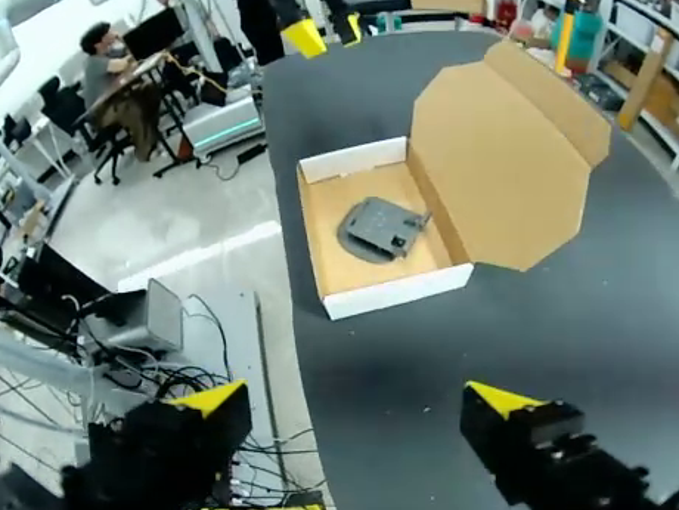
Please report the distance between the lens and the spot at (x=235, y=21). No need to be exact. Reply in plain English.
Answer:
The z-distance from the camera to the spot at (x=235, y=21) is 215 cm.
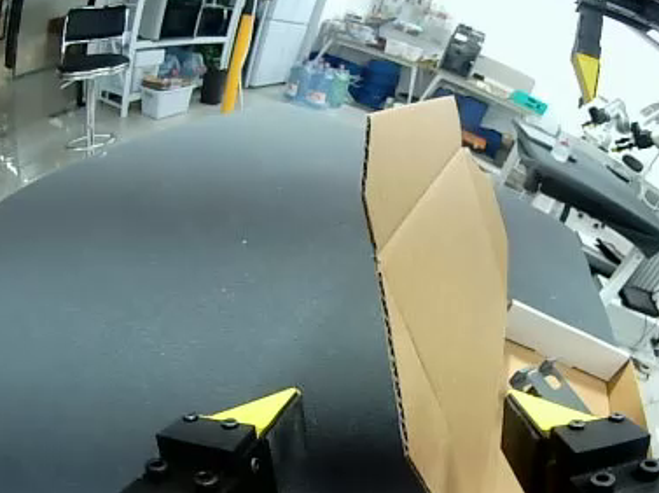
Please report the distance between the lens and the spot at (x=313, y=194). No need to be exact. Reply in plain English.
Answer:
The z-distance from the camera to the spot at (x=313, y=194) is 44 cm.
